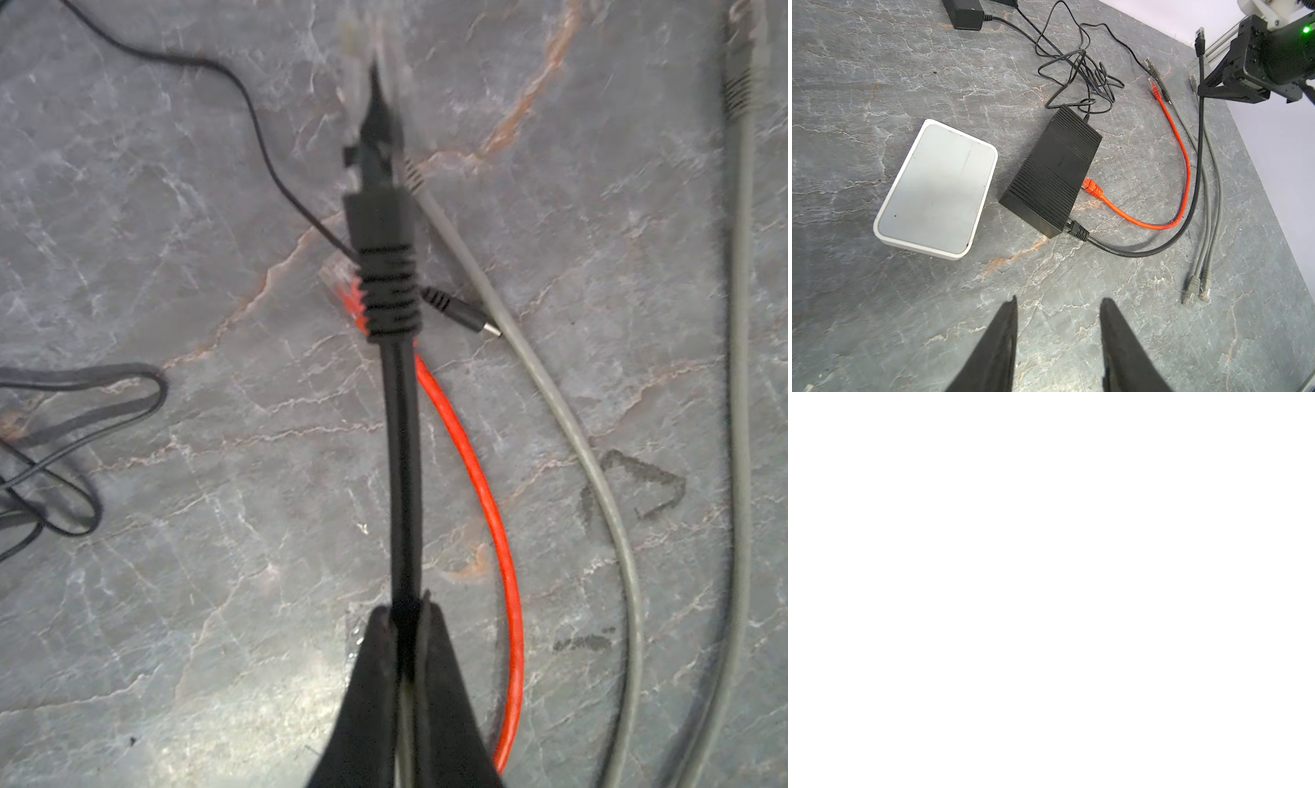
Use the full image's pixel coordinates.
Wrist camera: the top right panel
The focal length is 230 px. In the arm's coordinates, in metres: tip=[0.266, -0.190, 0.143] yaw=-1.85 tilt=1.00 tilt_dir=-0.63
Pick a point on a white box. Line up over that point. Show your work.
White box: pixel (937, 191)
Spot straight below the gripper: (979, 310)
Error right in the picture: about -0.050 m
Error up in the picture: about 0.084 m
Picture right, in the arm's axes = (cos(yaw), sin(yaw)) = (cos(-1.85), sin(-1.85)) = (-0.276, -0.961)
Picture up, in the arm's axes = (-sin(yaw), cos(yaw)) = (0.961, -0.276)
Move = error right * picture right + error up * picture up = -0.050 * (-0.276, -0.961) + 0.084 * (0.961, -0.276) = (0.095, 0.025) m
Target = tip + move = (0.266, -0.190) + (0.095, 0.025) = (0.361, -0.165) m
Distance to move = sqrt(0.095^2 + 0.025^2) = 0.098 m
Lined up already (within 0.02 m)? 0.098 >= 0.02, so no
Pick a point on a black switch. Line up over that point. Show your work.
Black switch: pixel (1051, 172)
Spot straight below the gripper: (979, 310)
Error right in the picture: about 0.054 m
Error up in the picture: about 0.121 m
Picture right, in the arm's axes = (cos(yaw), sin(yaw)) = (cos(-1.85), sin(-1.85)) = (-0.276, -0.961)
Picture up, in the arm's axes = (-sin(yaw), cos(yaw)) = (0.961, -0.276)
Move = error right * picture right + error up * picture up = 0.054 * (-0.276, -0.961) + 0.121 * (0.961, -0.276) = (0.101, -0.085) m
Target = tip + move = (0.266, -0.190) + (0.101, -0.085) = (0.367, -0.275) m
Distance to move = sqrt(0.101^2 + (-0.085)^2) = 0.132 m
Lined up already (within 0.02 m)? 0.132 >= 0.02, so no
